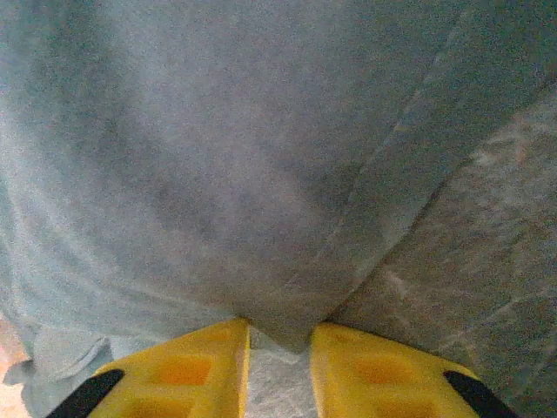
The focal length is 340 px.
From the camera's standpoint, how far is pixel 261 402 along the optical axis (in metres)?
0.117

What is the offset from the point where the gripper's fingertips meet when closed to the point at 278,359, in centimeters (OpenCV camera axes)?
(-0.1, 1.1, 1.0)

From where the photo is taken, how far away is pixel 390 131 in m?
0.062

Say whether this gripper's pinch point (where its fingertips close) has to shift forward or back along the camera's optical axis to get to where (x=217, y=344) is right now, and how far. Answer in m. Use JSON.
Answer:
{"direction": "back", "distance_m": 0.018}

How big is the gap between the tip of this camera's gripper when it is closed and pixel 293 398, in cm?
2.7

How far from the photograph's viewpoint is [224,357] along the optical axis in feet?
0.227

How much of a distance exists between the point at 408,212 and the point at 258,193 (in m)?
0.033

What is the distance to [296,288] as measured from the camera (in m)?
0.085

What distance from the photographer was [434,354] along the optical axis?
0.230 feet

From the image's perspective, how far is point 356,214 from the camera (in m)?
0.071

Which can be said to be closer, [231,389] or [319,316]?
[231,389]

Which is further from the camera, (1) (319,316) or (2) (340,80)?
(1) (319,316)

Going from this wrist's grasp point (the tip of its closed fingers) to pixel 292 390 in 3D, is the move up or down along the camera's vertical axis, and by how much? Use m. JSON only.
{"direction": "down", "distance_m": 0.021}

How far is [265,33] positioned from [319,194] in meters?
0.034

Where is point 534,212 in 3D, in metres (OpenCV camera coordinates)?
(0.039, 0.001, 0.051)

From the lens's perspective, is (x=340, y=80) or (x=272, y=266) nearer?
(x=340, y=80)

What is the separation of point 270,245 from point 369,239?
0.079 feet

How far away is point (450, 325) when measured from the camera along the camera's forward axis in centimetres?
6.6

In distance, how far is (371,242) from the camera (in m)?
0.069

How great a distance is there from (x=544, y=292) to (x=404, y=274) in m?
0.022

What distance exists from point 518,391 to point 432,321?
0.018 m

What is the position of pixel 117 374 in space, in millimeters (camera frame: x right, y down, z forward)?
(-31, 31, 63)

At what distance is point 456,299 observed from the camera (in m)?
0.064

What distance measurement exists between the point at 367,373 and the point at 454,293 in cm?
2.5

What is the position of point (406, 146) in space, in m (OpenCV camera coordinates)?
(0.022, -0.011, 0.060)
